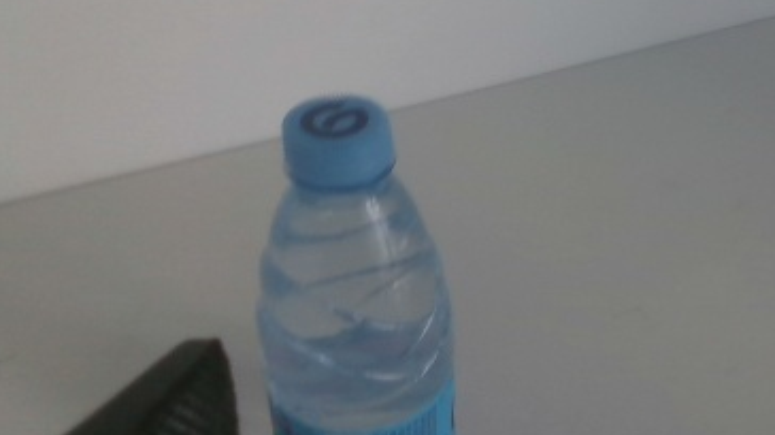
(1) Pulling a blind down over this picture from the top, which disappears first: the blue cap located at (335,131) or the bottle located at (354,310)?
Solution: The blue cap.
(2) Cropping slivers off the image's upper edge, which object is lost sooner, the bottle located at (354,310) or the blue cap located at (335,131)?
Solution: The blue cap.
